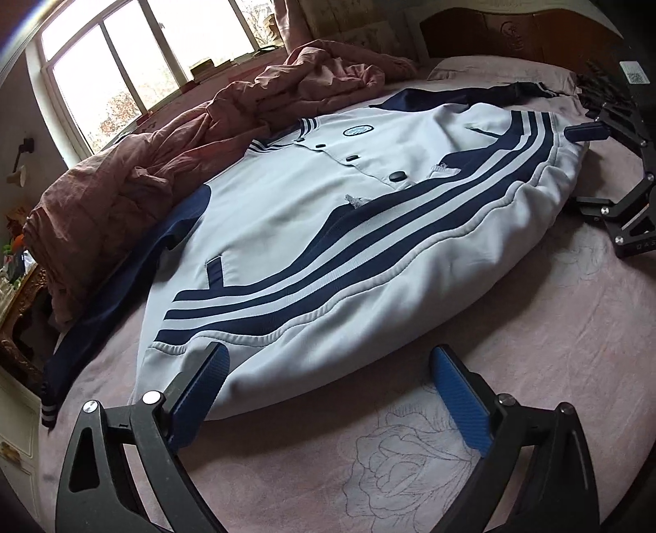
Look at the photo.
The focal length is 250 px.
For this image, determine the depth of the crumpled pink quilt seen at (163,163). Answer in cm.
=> 49.7
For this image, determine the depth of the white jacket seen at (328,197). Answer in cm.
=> 25.8
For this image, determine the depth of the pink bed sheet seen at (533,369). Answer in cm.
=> 8.5
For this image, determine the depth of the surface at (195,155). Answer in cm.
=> 52.2
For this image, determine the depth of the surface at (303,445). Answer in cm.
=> 10.3
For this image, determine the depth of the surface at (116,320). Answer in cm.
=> 25.0
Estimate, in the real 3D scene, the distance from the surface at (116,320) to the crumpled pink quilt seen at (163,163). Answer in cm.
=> 44.0
